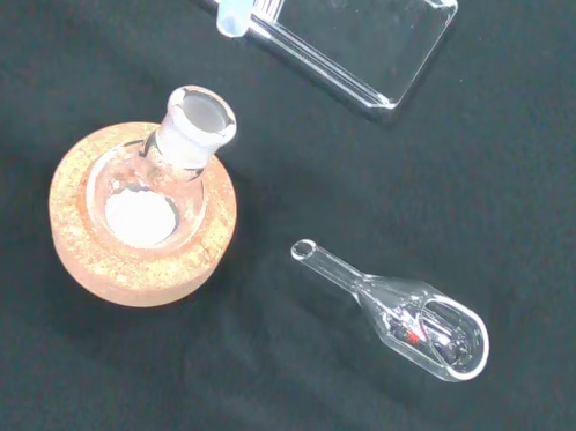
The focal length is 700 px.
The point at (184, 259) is 2.6 cm above the tabletop.
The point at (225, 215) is 2.6 cm above the tabletop.
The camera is 31.4 cm above the tabletop.
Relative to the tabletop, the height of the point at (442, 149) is 0.0 cm.
